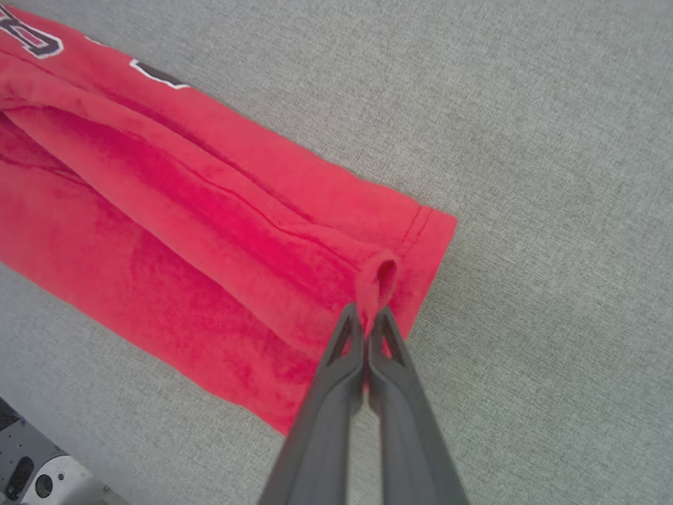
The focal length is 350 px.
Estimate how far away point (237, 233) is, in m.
0.155
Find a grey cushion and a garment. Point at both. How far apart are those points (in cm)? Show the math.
Grey cushion: at (594, 123), depth ≈ 16.9 cm
Garment: at (211, 239), depth ≈ 15.4 cm
Difference across the image ≈ 19.3 cm
Depth difference = 16.9 − 15.4 = 1.5 cm
Straight-line distance = √(difference across the image² + depth difference²) = √(19.3² + 1.5²) = 19.4 cm
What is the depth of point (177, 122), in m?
0.164
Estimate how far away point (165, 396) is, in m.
0.179
